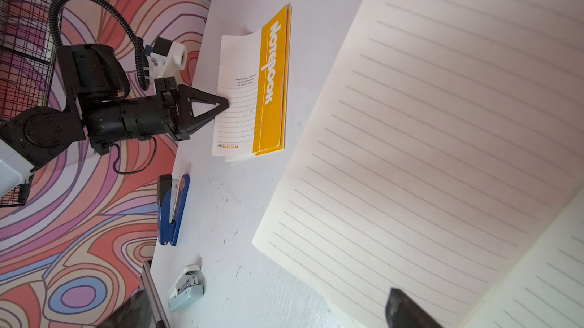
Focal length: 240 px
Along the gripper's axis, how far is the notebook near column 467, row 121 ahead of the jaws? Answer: Around 2.5 inches forward.
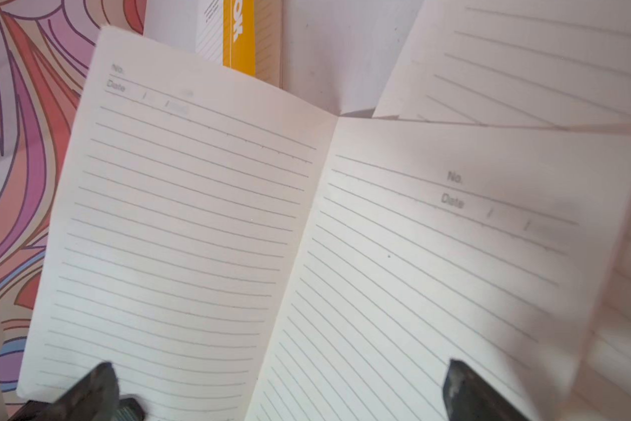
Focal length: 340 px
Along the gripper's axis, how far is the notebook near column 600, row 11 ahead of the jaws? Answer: Around 2.3 inches forward.
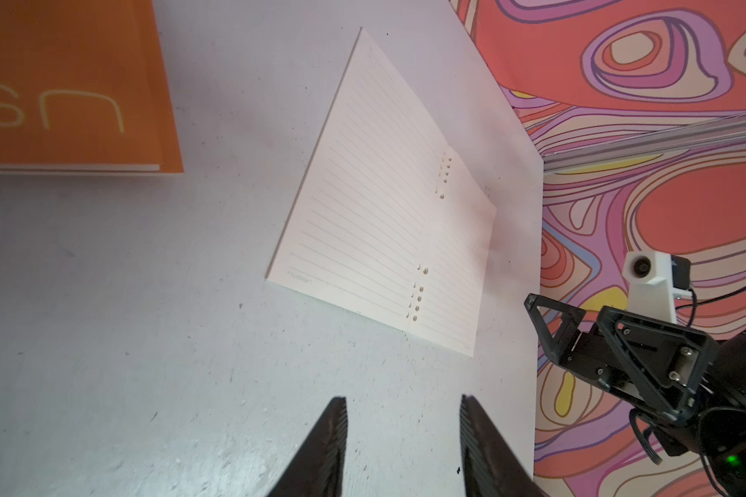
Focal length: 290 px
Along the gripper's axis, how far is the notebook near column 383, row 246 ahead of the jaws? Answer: Around 6.5 inches forward.
